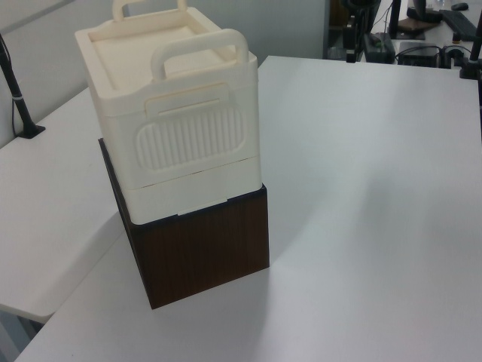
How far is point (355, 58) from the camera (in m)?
1.048
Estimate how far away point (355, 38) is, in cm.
98.8
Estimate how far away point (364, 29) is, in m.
1.053
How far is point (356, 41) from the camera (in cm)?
101.6
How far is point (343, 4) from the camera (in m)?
0.982
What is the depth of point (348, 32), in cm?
97.8
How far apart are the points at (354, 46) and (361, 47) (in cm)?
9.1
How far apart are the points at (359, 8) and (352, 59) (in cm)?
11.5
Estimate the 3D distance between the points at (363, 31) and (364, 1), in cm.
10.2
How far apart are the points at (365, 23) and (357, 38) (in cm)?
4.9
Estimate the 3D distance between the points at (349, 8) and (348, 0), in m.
0.017
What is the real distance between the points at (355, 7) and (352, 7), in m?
0.005
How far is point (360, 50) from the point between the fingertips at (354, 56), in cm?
2.6
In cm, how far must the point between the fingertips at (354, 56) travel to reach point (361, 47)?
2.9
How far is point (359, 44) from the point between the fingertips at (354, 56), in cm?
3.1
